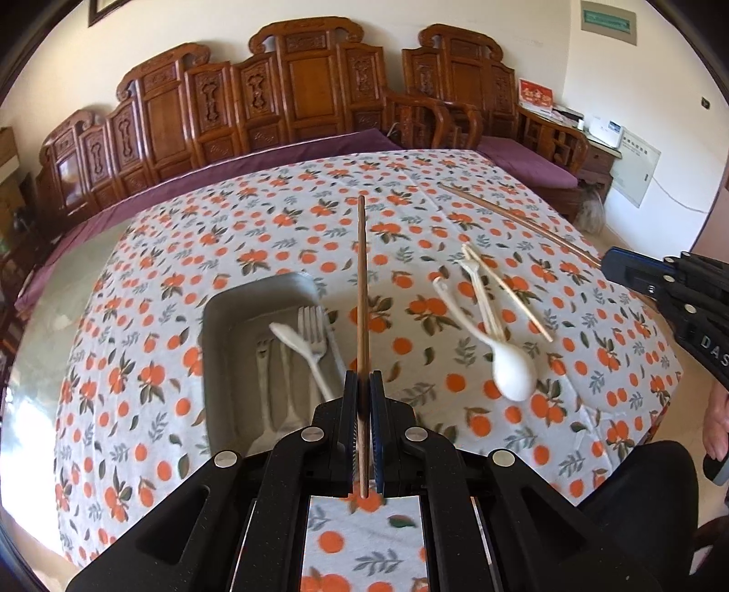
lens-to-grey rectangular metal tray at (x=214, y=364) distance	242 mm
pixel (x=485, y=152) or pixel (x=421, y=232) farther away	Pixel (x=485, y=152)
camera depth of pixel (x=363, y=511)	187 mm
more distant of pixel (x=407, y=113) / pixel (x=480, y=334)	Pixel (x=407, y=113)
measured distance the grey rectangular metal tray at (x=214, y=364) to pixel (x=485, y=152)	1158 mm
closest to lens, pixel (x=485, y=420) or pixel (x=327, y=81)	Pixel (x=485, y=420)
